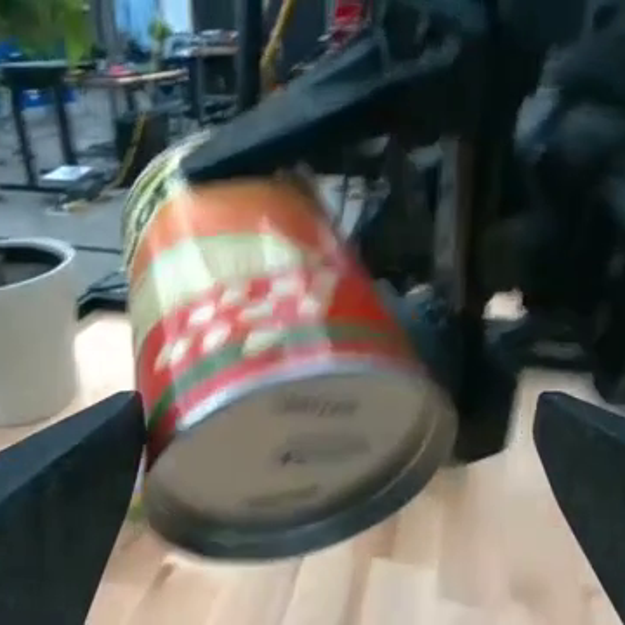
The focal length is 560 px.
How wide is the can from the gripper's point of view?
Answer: 2.2 inches.
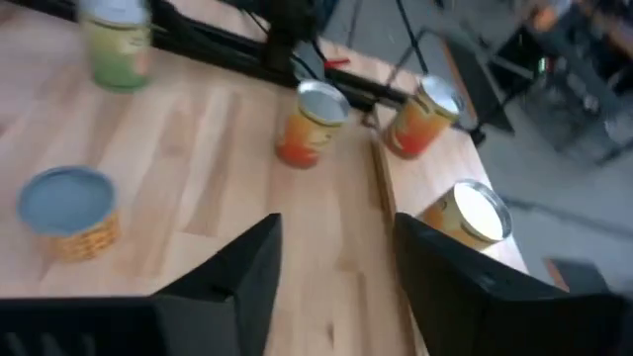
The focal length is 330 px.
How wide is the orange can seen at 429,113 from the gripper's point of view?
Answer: 2.3 inches.
